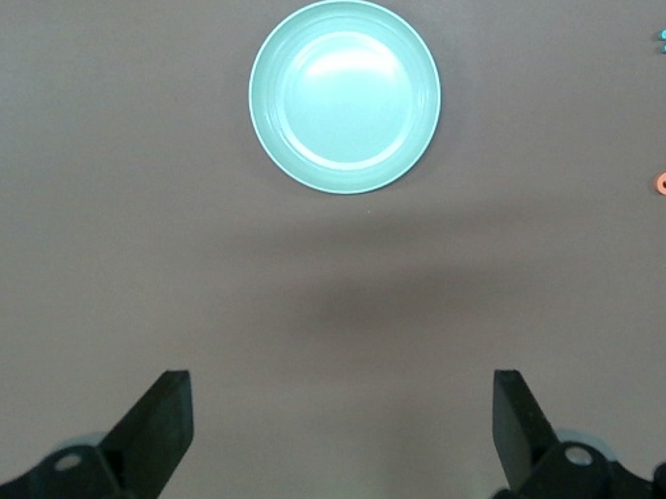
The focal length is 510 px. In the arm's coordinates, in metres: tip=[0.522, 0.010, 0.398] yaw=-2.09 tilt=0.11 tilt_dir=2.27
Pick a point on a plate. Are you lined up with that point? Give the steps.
Plate: pixel (343, 86)
Going straight down, the gripper lands at: (380, 177)
Error right in the picture ~ -0.038 m
Error up in the picture ~ 0.095 m
Picture right, in the arm's axes = (cos(yaw), sin(yaw)) = (cos(-2.09), sin(-2.09)) = (-0.496, -0.868)
Picture up, in the arm's axes = (-sin(yaw), cos(yaw)) = (0.868, -0.496)
Move = error right * picture right + error up * picture up = -0.038 * (-0.496, -0.868) + 0.095 * (0.868, -0.496) = (0.101, -0.014) m
New position = tip + move = (0.522, 0.010) + (0.101, -0.014) = (0.623, -0.004) m
Distance to move = sqrt(0.101**2 + (-0.014)**2) = 0.102 m
Lined up (within 0.02 m)? 0.102 >= 0.02, so no
